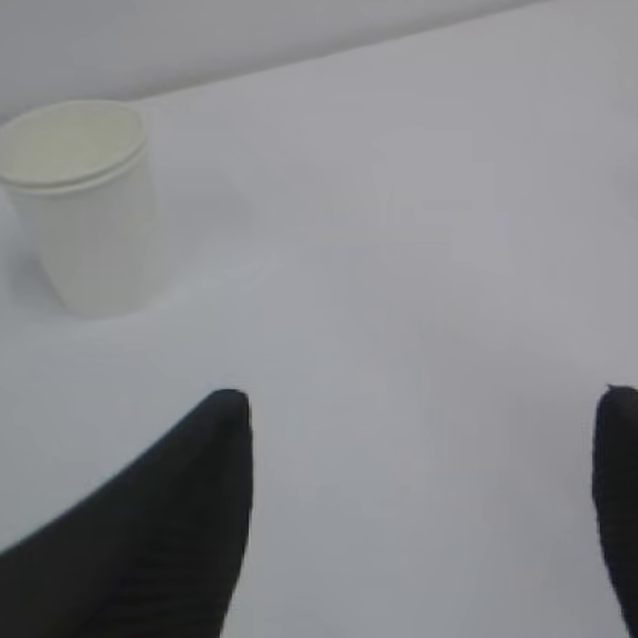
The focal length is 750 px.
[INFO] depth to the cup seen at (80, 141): 0.371 metres
